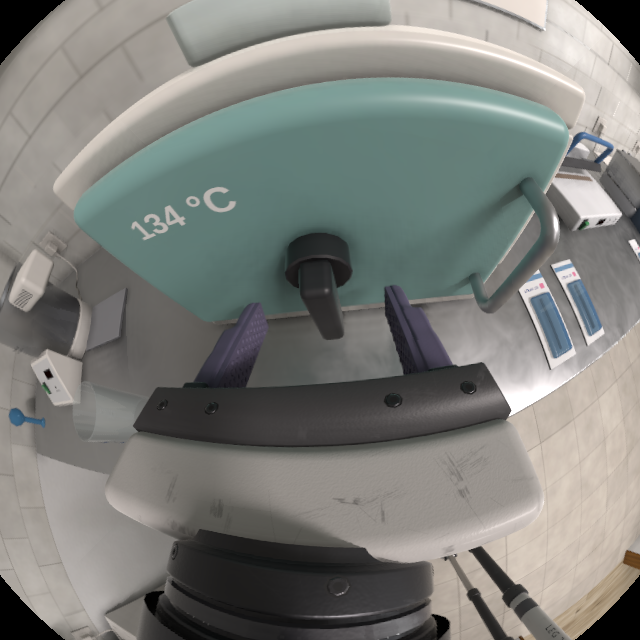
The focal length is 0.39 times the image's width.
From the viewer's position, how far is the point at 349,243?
0.129m

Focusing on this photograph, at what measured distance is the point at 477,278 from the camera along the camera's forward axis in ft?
0.503

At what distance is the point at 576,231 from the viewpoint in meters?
0.273

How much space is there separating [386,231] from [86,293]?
28.93 inches

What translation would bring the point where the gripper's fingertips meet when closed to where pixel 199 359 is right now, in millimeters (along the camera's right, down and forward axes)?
(-168, 62, 157)

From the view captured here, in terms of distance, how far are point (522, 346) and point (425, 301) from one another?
0.485 feet

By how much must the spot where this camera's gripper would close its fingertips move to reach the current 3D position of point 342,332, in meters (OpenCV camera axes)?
(0.013, 0.016, 0.008)

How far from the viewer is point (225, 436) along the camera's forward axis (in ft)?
0.180

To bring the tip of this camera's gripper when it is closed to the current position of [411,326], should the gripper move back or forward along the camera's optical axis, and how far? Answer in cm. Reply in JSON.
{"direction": "back", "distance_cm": 5.0}

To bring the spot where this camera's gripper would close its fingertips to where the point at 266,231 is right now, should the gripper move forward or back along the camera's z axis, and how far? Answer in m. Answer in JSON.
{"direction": "back", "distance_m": 0.035}

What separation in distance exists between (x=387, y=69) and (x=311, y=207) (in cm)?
7.4

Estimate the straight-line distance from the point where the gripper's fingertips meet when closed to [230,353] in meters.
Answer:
0.066

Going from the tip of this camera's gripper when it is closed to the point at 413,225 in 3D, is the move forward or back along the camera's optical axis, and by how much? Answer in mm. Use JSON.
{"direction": "back", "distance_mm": 38}

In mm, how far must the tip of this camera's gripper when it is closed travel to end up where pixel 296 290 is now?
33

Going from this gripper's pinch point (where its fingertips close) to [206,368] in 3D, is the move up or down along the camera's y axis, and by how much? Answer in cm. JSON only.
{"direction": "down", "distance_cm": 2.9}

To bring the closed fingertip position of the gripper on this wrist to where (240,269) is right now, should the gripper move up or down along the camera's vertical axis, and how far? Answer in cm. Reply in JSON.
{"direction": "up", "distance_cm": 2.4}

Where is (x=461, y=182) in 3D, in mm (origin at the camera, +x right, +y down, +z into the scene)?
(63, -61, 85)

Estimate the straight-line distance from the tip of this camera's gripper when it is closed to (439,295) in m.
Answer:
0.106

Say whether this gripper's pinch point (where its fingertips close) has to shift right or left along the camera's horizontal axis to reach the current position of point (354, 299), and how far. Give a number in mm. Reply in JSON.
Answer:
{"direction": "right", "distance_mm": 25}

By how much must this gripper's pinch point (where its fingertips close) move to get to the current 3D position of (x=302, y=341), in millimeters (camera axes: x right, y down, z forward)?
(-23, 33, 141)
